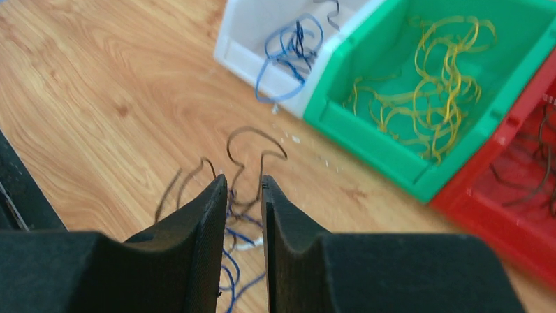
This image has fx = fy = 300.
- the white plastic bin @ (x=269, y=2) offset from the jaw tips along pointing direction: 24.1 cm
- the green plastic bin @ (x=374, y=54) depth estimate: 28.7 cm
- fingertip-to-white plastic bin @ (x=269, y=2) lateral offset: 1.8 cm right
- required lateral move for the green plastic bin @ (x=374, y=54): right
